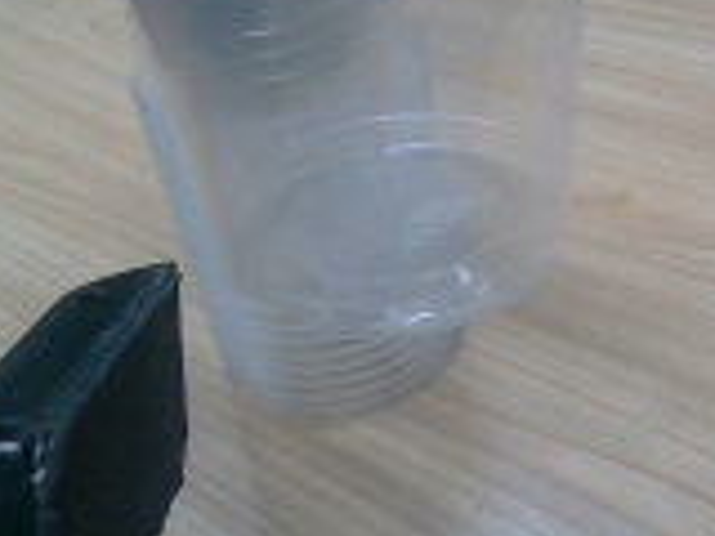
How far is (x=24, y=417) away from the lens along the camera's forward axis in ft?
0.230

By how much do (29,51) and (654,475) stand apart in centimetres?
37.7

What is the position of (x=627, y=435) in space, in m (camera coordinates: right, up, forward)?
(0.068, -0.042, 0.242)

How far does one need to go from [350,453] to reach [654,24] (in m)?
0.258

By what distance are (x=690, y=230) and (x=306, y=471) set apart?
0.144m

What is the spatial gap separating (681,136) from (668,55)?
6.0 cm

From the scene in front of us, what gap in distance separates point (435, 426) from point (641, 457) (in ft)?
0.173

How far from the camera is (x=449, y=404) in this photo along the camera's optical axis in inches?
10.25

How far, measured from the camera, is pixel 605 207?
1.039 feet

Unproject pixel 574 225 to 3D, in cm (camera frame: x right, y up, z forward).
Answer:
(7.0, 1.4, 31.2)

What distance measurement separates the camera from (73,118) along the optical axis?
1.382 ft

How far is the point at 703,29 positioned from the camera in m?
0.403

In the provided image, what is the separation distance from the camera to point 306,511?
0.785ft

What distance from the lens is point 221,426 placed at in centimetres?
26.6

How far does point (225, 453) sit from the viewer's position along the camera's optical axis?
258 millimetres

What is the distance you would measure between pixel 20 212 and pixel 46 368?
308 millimetres

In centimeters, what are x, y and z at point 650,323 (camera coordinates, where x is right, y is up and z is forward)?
(8.3, -1.6, 27.2)

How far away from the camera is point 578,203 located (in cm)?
32.2
